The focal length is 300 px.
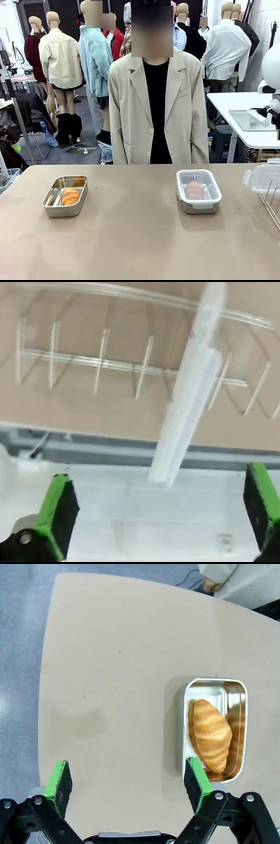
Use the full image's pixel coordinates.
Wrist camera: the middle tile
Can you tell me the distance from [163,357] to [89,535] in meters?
1.17

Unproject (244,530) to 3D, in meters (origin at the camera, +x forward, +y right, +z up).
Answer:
(1.441, 0.536, -0.571)

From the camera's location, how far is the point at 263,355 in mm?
355

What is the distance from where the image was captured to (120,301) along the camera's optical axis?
0.31m

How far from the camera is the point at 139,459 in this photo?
1.72 m

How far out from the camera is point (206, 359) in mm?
176

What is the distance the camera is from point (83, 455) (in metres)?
1.68

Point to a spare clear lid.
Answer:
(192, 388)

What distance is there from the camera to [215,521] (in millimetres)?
1469

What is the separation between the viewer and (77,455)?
5.483ft

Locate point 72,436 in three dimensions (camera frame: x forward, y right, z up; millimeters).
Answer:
(1620, -370, -82)

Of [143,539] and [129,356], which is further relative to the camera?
[143,539]

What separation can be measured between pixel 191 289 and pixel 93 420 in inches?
8.54

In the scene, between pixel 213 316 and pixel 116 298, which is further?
pixel 116 298

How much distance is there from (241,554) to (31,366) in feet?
4.45

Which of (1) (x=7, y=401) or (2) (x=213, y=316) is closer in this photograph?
(2) (x=213, y=316)

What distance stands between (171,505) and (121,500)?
258 mm

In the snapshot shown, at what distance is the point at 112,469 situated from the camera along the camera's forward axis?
166.4 cm

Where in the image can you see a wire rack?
(101, 363)
